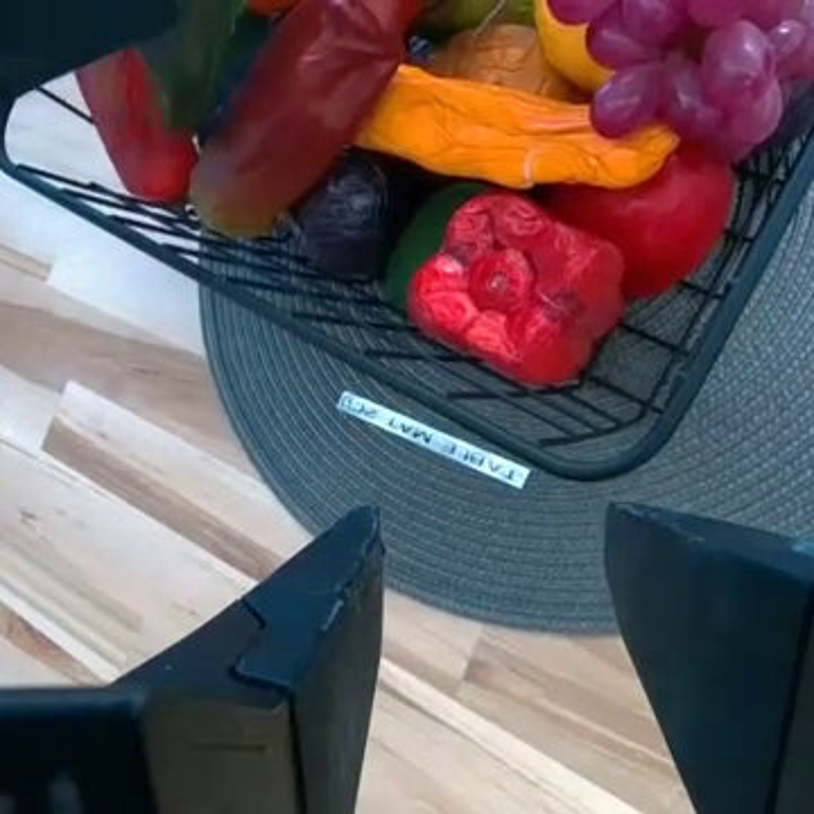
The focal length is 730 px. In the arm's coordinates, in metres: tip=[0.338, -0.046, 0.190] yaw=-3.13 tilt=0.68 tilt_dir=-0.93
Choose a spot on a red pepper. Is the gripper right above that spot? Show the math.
Red pepper: at (514, 301)
Going straight down, the gripper lands at: (675, 536)
Offset right in the picture ≈ -0.038 m
Offset up in the picture ≈ 0.076 m
Picture right, in the arm's axes = (cos(yaw), sin(yaw)) = (cos(-3.13), sin(-3.13)) = (-1.000, -0.012)
Picture up, in the arm's axes = (-sin(yaw), cos(yaw)) = (0.012, -1.000)
Move = offset right × picture right + offset up × picture up = -0.038 × (-1.000, -0.012) + 0.076 × (0.012, -1.000) = (0.039, -0.076) m
Target = tip + move = (0.338, -0.046) + (0.039, -0.076) = (0.377, -0.122) m
Distance to move = √(0.039² + (-0.076)²) = 0.085 m
Lined up (within 0.02 m)? 0.085 ≥ 0.02, so no
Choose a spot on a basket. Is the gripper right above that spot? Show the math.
Basket: at (589, 428)
Going straight down, the gripper lands at: (675, 536)
Offset right in the picture ≈ -0.031 m
Offset up in the picture ≈ 0.044 m
Picture right, in the arm's axes = (cos(yaw), sin(yaw)) = (cos(-3.13), sin(-3.13)) = (-1.000, -0.012)
Picture up, in the arm's axes = (-sin(yaw), cos(yaw)) = (0.012, -1.000)
Move = offset right × picture right + offset up × picture up = -0.031 × (-1.000, -0.012) + 0.044 × (0.012, -1.000) = (0.032, -0.044) m
Target = tip + move = (0.338, -0.046) + (0.032, -0.044) = (0.370, -0.090) m
Distance to move = √(0.032² + (-0.044)²) = 0.054 m
Lined up (within 0.02 m)? 0.054 ≥ 0.02, so no
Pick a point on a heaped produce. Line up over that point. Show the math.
Heaped produce: at (328, 59)
Going straight down, the gripper lands at: (675, 536)
Offset right in the picture ≈ -0.088 m
Offset up in the picture ≈ 0.157 m
Picture right, in the arm's axes = (cos(yaw), sin(yaw)) = (cos(-3.13), sin(-3.13)) = (-1.000, -0.012)
Picture up, in the arm's axes = (-sin(yaw), cos(yaw)) = (0.012, -1.000)
Move = offset right × picture right + offset up × picture up = -0.088 × (-1.000, -0.012) + 0.157 × (0.012, -1.000) = (0.090, -0.156) m
Target = tip + move = (0.338, -0.046) + (0.090, -0.156) = (0.428, -0.202) m
Distance to move = √(0.090² + (-0.156)²) = 0.180 m
Lined up to begin with (within 0.02 m)? 0.180 ≥ 0.02, so no
